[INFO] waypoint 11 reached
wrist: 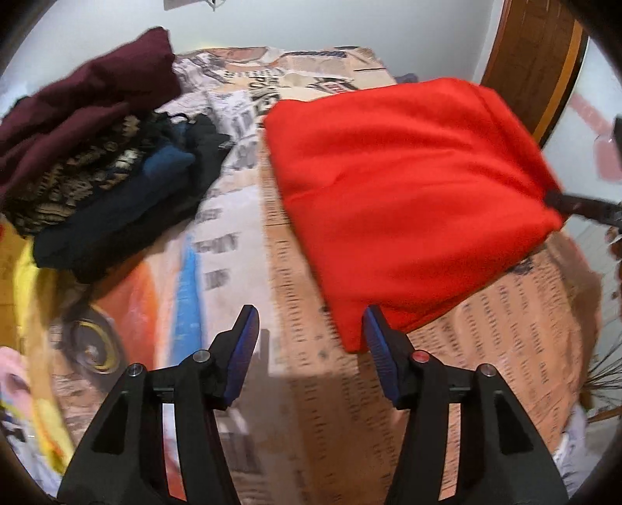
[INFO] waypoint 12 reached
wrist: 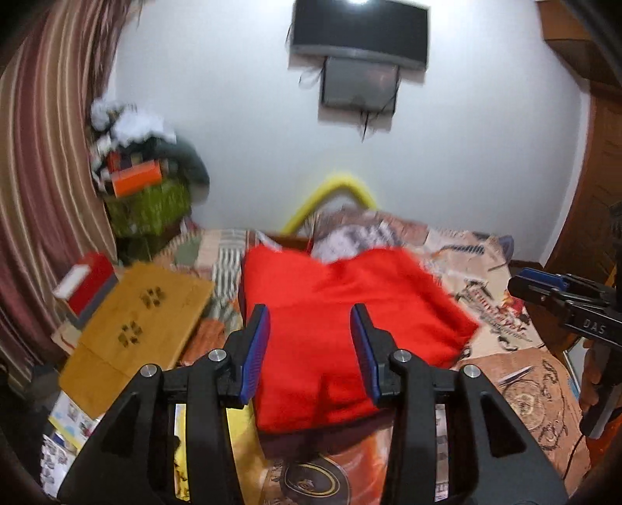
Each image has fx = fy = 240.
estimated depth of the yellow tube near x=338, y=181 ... 1338 mm
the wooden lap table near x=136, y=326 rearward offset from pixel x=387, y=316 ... 232 mm
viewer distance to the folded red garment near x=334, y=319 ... 213 mm
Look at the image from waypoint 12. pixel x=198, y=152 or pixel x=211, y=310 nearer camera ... Pixel x=211, y=310
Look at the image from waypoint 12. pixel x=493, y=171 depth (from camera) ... 1191 mm
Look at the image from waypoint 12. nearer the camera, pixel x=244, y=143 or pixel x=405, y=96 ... Pixel x=405, y=96
